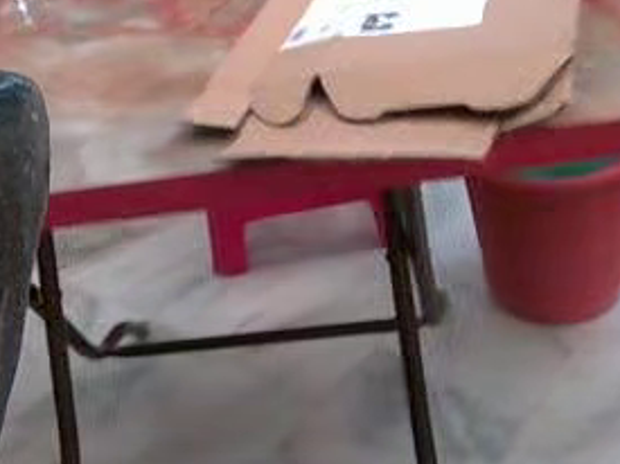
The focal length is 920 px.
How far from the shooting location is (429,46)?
380 millimetres

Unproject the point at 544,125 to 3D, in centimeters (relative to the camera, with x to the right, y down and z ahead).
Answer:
(8.1, -3.8, 32.1)

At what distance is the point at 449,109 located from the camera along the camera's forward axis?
1.113 feet

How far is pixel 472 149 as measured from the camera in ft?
1.032

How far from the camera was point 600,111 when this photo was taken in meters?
0.329

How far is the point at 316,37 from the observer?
41.6cm

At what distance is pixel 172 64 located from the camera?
1.434 ft

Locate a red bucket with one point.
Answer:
(562,233)

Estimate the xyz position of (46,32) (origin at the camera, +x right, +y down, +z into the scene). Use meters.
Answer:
(-0.151, -0.114, 0.506)

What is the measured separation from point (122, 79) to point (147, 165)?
3.70 inches

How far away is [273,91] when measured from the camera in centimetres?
37.8

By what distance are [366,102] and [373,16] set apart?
0.086 meters

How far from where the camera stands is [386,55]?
0.381 m
